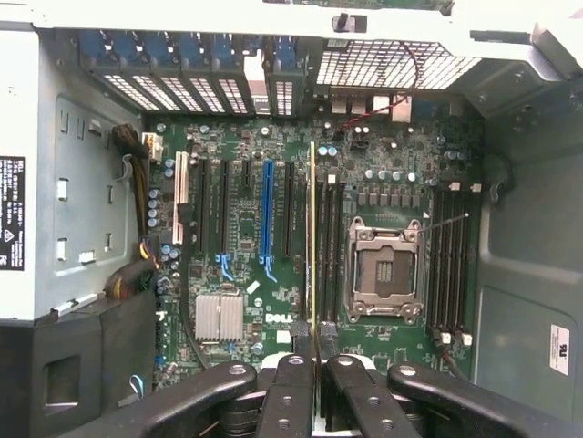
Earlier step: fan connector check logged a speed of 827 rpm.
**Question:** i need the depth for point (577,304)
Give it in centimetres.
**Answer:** 23

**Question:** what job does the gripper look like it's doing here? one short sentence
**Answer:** It seems to be placing a thin board, seen edge-on, into a slot on a motherboard.

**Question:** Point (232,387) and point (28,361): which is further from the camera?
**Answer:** point (28,361)

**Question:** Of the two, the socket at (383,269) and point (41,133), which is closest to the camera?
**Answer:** point (41,133)

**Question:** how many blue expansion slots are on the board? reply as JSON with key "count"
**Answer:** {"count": 1}

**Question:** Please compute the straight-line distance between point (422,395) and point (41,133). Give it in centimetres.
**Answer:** 23

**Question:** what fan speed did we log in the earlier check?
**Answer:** 827 rpm

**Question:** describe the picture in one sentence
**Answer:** A top-down view into an open desktop computer case with a green motherboard, expansion and memory slots, a silver heatsink, and a black gripper reaching in from the bottom.

